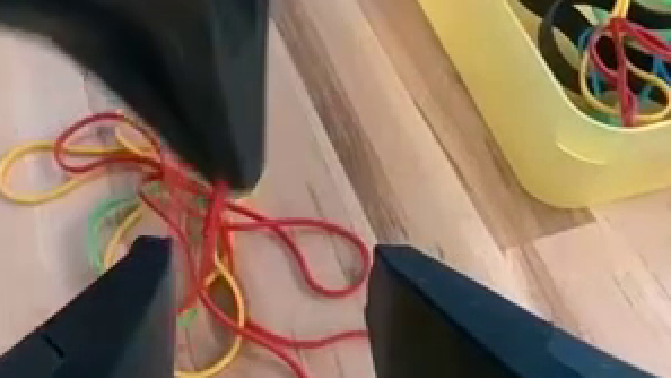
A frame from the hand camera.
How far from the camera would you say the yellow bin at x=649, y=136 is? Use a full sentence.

The yellow bin at x=649, y=136 appears at a camera distance of 26.7cm.

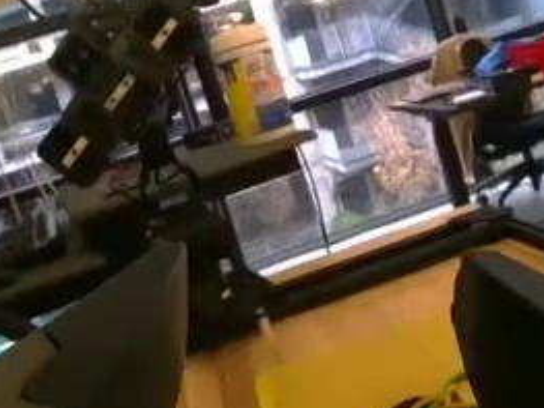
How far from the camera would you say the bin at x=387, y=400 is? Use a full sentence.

The bin at x=387, y=400 appears at a camera distance of 50.8cm.

